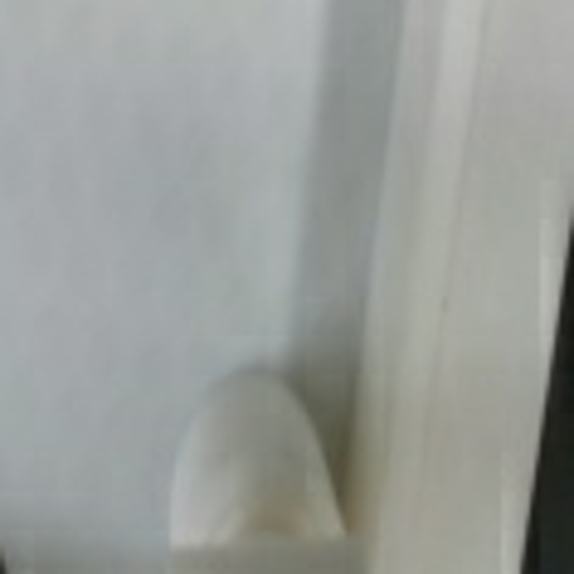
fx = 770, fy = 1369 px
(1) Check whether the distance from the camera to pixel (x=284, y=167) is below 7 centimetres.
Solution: no
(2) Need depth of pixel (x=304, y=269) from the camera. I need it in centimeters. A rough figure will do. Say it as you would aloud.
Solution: fifteen centimetres
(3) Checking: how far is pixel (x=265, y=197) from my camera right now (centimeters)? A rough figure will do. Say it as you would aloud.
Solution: fifteen centimetres
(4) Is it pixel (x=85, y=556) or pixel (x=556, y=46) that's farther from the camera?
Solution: pixel (x=85, y=556)
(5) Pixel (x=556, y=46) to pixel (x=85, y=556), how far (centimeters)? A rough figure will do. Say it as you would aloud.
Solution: ten centimetres
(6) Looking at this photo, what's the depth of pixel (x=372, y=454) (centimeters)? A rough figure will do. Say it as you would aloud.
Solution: fourteen centimetres
